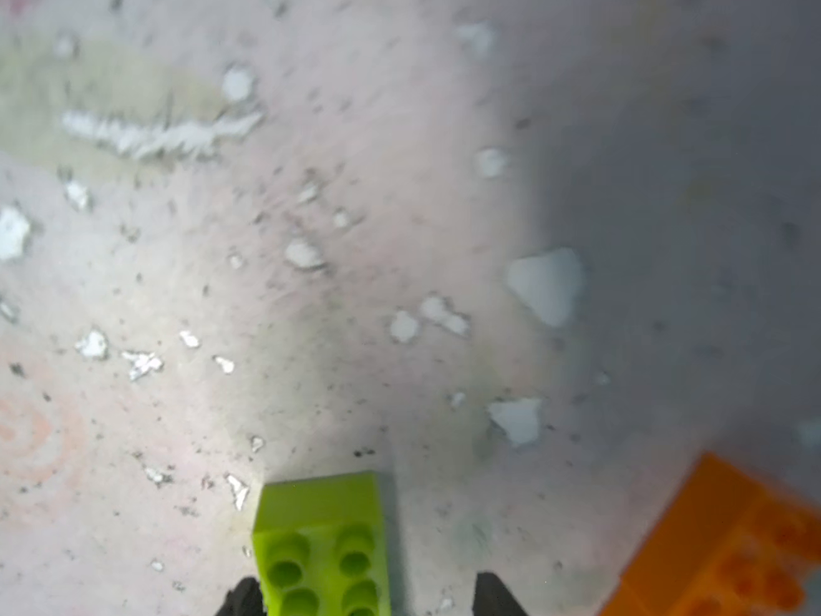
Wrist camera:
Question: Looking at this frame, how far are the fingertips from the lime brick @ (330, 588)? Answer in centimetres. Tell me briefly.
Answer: The gap between the jaw tips and the lime brick @ (330, 588) is about 0.8 centimetres.

